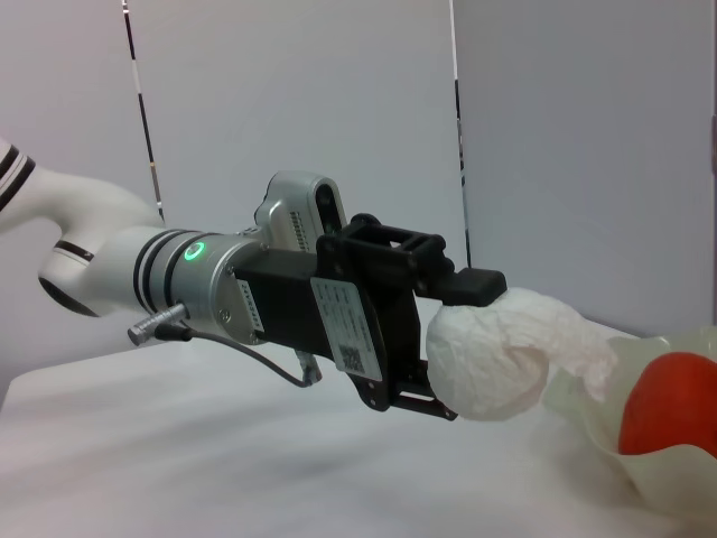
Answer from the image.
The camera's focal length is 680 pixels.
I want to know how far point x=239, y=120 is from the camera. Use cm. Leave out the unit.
83.8
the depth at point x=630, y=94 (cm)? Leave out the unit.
64.1
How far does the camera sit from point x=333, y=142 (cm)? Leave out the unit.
88.0
